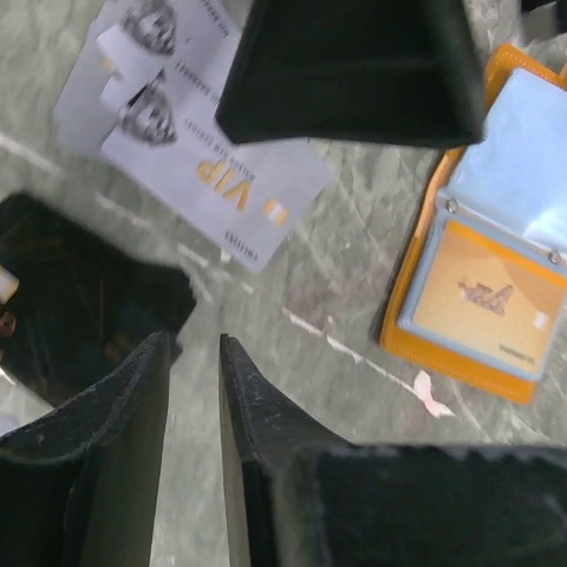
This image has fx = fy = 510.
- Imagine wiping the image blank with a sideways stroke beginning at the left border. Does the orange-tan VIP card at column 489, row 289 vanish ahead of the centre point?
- No.
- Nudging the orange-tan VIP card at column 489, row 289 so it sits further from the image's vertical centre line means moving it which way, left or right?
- Right.
